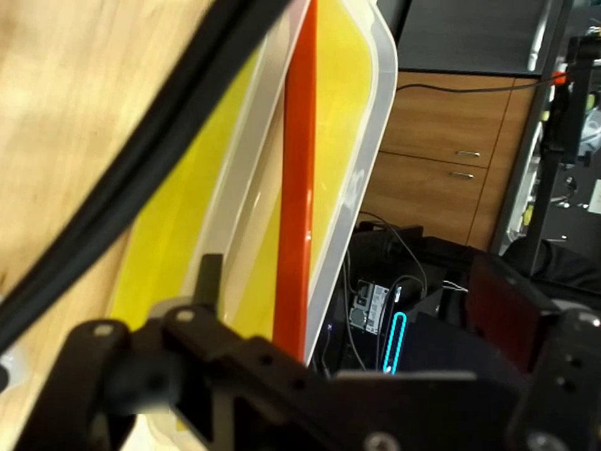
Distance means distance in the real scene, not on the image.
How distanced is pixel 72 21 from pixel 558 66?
255.0cm

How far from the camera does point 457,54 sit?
2.491 metres

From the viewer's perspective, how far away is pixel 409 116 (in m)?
2.621

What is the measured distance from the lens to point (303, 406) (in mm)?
79

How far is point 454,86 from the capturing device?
249.8cm

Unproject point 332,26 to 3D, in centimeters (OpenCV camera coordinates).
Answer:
(1.8, -11.4, 26.5)

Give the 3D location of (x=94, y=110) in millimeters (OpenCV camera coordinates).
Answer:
(-92, -51, 199)

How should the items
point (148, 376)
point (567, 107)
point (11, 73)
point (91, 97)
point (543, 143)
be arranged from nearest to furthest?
1. point (148, 376)
2. point (11, 73)
3. point (91, 97)
4. point (567, 107)
5. point (543, 143)

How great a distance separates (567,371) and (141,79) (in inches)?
7.96

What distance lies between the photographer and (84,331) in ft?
0.334

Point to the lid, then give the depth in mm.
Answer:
(295, 200), 182 mm

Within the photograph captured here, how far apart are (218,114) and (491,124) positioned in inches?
95.87

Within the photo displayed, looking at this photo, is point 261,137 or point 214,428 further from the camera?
point 261,137

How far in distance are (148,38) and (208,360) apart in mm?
175

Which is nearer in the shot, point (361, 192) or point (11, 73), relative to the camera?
point (11, 73)

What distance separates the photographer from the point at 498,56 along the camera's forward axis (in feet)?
7.811

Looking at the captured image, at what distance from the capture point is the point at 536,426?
0.075m

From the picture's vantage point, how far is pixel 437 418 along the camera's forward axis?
87mm
